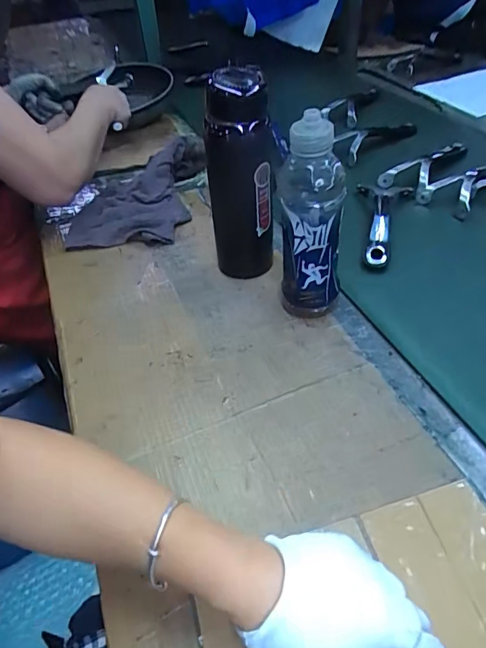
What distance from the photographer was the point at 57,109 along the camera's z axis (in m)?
0.923

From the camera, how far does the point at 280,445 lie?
1.433 feet

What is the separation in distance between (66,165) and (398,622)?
66.3 cm

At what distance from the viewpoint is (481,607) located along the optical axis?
328mm

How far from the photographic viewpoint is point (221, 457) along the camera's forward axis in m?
0.432

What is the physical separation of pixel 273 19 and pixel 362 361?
1071 mm

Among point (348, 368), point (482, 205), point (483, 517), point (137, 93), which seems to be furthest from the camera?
point (137, 93)

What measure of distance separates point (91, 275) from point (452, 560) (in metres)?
0.543

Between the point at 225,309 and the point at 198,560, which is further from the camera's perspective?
the point at 225,309

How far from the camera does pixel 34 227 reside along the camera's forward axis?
28.42 inches

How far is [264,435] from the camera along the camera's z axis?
0.445m

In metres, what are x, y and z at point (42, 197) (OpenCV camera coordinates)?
(-0.299, -0.189, 0.681)

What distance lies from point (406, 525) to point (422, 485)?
0.040m

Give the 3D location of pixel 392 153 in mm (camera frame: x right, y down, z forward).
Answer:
(298, -340, 912)

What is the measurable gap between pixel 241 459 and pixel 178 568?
14.9cm

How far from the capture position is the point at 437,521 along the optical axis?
0.372 m

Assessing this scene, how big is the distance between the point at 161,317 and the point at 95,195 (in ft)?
1.157

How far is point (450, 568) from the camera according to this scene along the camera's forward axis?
34.7 cm

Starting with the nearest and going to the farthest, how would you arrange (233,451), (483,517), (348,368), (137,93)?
(483,517) → (233,451) → (348,368) → (137,93)

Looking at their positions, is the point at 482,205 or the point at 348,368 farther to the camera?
the point at 482,205

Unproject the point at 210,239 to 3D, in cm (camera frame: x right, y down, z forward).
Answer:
(-4.7, -12.4, 67.3)

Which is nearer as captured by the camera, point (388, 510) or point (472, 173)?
point (388, 510)

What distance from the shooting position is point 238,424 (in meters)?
0.458
